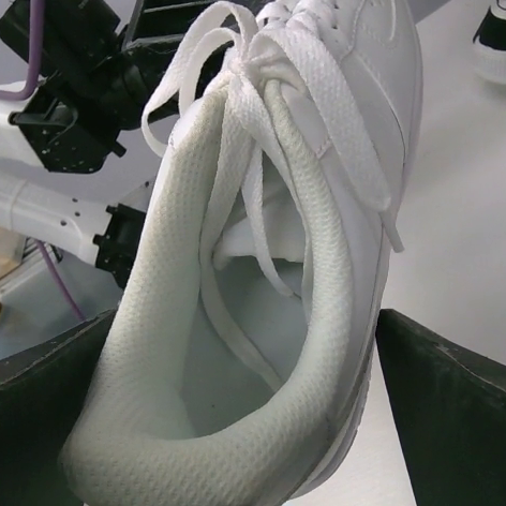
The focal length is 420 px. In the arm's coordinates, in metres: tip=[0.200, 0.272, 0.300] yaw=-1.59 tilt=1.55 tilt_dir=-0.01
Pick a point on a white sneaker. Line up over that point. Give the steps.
White sneaker: pixel (280, 125)
Going straight down, the gripper lands at: (410, 473)
Gap right in the image ≈ 0.039 m (as if seen from straight overhead; perspective puts the point's pixel left of the landing spot)
Gap up in the image ≈ 0.016 m
Image right, in the arm's axes = (cos(yaw), sin(yaw)) = (cos(-1.59), sin(-1.59)) = (-0.019, -1.000)
Image up, in the arm's axes = (-sin(yaw), cos(yaw)) = (1.000, -0.019)
Move = gap right × image right + gap up × image up = 0.039 × (-0.019, -1.000) + 0.016 × (1.000, -0.019) = (0.015, -0.039) m
Goal = tip + move = (0.200, 0.272) + (0.015, -0.039) = (0.215, 0.233) m
Length of the move = √(0.015² + (-0.039)²) = 0.042 m
Already lined up (within 0.02 m)? 0.042 ≥ 0.02, so no
